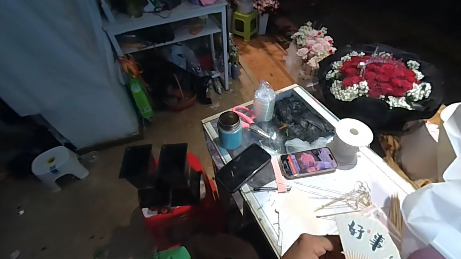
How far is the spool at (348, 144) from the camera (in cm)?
59.7
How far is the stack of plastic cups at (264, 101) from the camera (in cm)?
70.0
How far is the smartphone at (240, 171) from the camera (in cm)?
60.4
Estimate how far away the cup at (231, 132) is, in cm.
62.2
